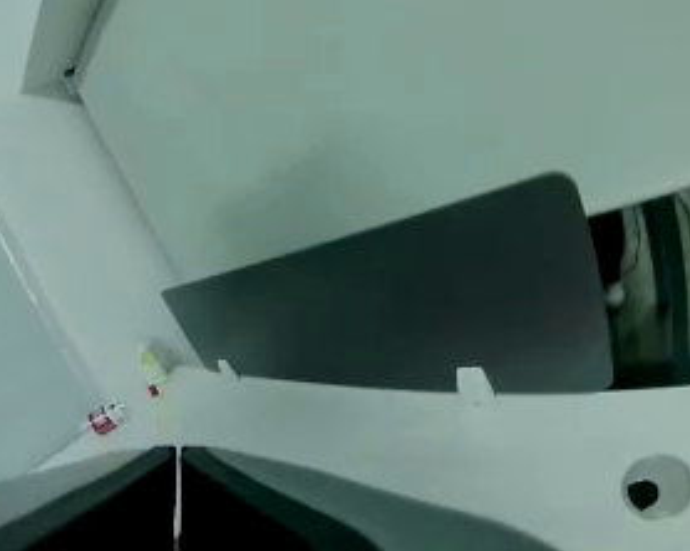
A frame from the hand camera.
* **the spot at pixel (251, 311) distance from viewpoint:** 25.1 inches.
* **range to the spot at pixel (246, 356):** 29.0 inches.
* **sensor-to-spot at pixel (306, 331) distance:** 23.3 inches.
